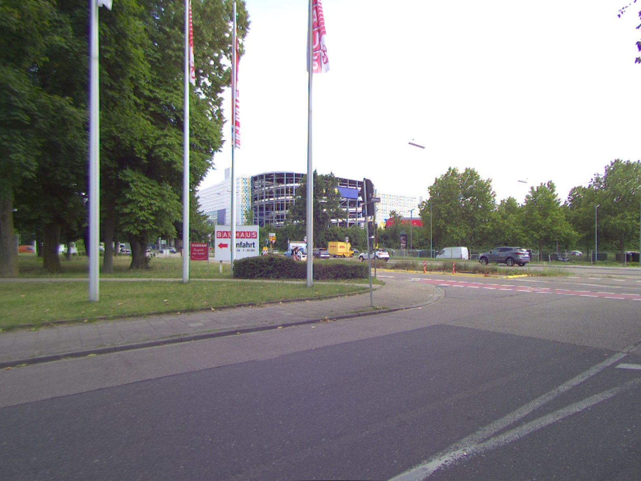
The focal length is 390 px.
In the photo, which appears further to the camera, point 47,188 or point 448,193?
point 448,193

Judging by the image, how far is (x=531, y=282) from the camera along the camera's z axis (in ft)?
52.0

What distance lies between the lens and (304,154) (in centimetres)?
1304

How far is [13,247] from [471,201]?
6858 centimetres

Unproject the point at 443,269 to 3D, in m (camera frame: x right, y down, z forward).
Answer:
(7.80, 1.77, 24.64)

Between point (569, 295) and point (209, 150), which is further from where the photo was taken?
point (209, 150)

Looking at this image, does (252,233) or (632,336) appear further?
(252,233)

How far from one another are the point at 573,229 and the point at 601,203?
7.14m

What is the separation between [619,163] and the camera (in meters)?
66.8

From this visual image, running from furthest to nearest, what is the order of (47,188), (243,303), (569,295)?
1. (47,188)
2. (569,295)
3. (243,303)

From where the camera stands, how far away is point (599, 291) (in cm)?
1263

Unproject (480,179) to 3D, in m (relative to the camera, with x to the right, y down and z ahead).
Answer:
(27.20, -9.98, 65.95)

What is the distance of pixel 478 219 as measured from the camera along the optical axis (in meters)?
71.3

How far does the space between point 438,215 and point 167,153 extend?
5699 centimetres

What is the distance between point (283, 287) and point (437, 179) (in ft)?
195

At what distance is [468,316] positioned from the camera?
826cm

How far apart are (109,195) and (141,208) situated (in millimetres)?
3970

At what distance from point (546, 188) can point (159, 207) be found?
6805cm

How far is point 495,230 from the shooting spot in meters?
67.2

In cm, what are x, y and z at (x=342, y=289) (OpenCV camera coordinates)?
(71, 146, 1228)

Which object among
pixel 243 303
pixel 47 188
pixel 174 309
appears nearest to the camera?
pixel 174 309

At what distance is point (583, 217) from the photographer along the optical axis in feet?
232

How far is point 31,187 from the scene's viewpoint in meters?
18.2
